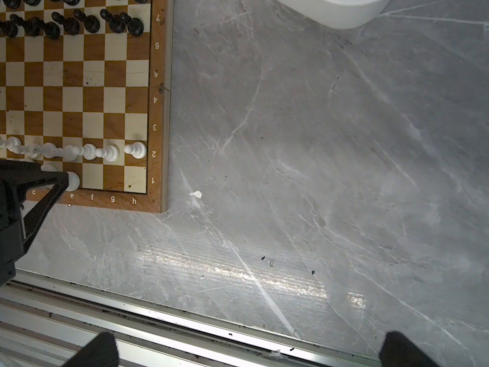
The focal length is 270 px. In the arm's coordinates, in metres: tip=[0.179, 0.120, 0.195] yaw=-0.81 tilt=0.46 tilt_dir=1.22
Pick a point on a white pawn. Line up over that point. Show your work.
White pawn: at (137, 149)
Going straight down, the gripper lands at: (285, 233)
Offset right in the image ≈ -0.146 m
Offset up in the image ≈ 0.079 m
Image right, in the arm's axes = (cos(yaw), sin(yaw)) = (cos(-0.81), sin(-0.81)) = (0.689, -0.724)
Image up, in the arm's axes = (-sin(yaw), cos(yaw)) = (0.724, 0.689)
Move = offset right × image right + offset up × image up = -0.146 × (0.689, -0.724) + 0.079 × (0.724, 0.689) = (-0.043, 0.160) m
Goal = tip + move = (0.179, 0.120) + (-0.043, 0.160) = (0.136, 0.280) m
Length of the move = √((-0.043)² + 0.160²) = 0.166 m
Lined up to begin with (within 0.02 m)? 0.166 ≥ 0.02, so no
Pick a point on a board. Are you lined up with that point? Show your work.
Board: at (83, 90)
Going straight down, the gripper lands at: (285, 233)
Offset right in the image ≈ -0.214 m
Offset up in the image ≈ 0.141 m
Image right, in the arm's axes = (cos(yaw), sin(yaw)) = (cos(-0.81), sin(-0.81)) = (0.689, -0.724)
Image up, in the arm's axes = (-sin(yaw), cos(yaw)) = (0.724, 0.689)
Move = offset right × image right + offset up × image up = -0.214 × (0.689, -0.724) + 0.141 × (0.724, 0.689) = (-0.045, 0.252) m
Goal = tip + move = (0.179, 0.120) + (-0.045, 0.252) = (0.134, 0.372) m
Length of the move = √((-0.045)² + 0.252²) = 0.256 m
Lined up (within 0.02 m)? 0.256 ≥ 0.02, so no
